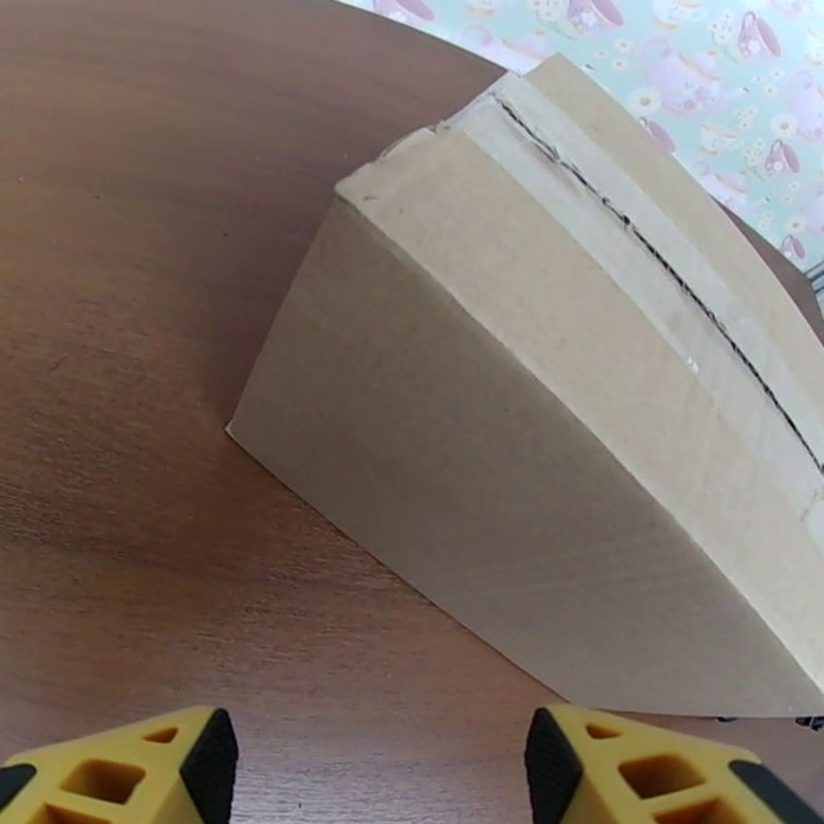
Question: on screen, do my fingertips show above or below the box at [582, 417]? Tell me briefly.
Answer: In the photo, the fingertips are below the box at [582, 417].

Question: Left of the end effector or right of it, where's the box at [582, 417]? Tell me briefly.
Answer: Pretty sure it's right.

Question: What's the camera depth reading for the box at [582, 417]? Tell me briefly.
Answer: The box at [582, 417] sits about 0.12 metres away.

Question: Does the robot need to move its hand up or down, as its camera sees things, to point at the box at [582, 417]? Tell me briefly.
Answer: Go up.

